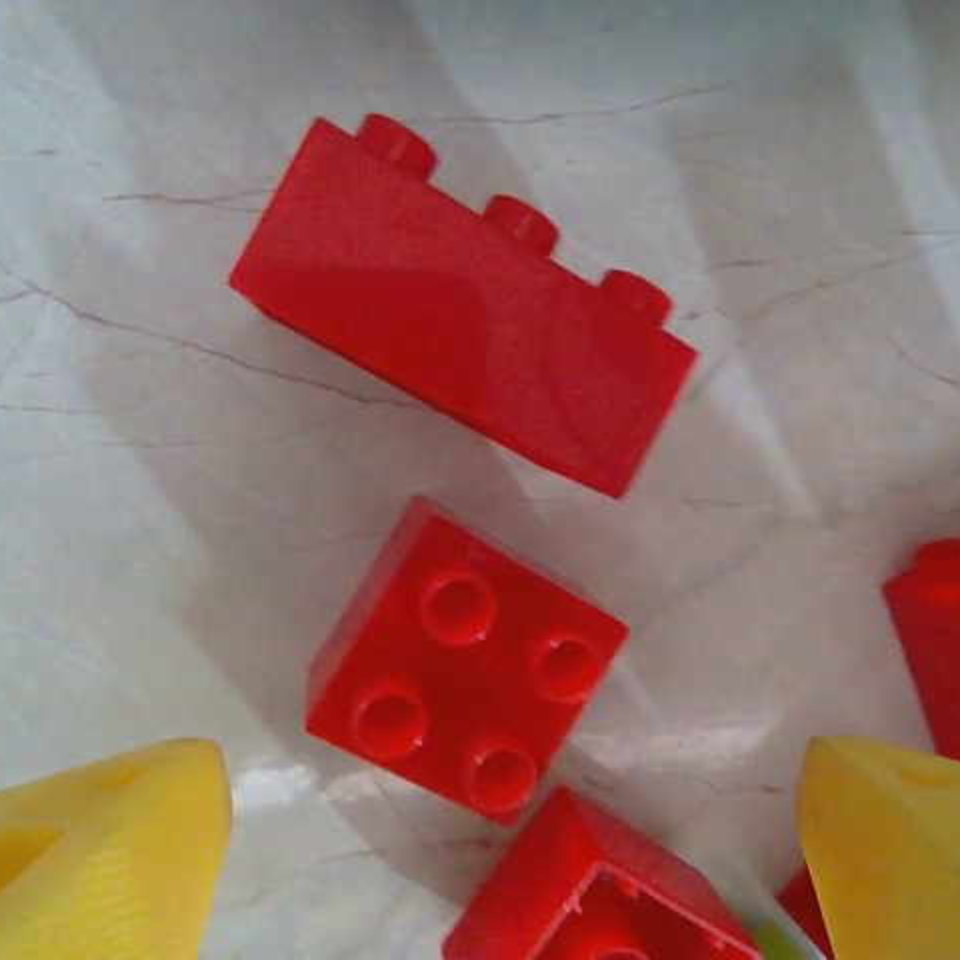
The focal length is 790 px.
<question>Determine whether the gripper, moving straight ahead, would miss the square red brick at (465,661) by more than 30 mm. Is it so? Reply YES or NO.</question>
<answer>NO</answer>
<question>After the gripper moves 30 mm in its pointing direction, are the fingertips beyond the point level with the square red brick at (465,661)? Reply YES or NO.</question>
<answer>YES</answer>
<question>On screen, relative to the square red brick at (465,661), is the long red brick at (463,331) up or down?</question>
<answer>up</answer>
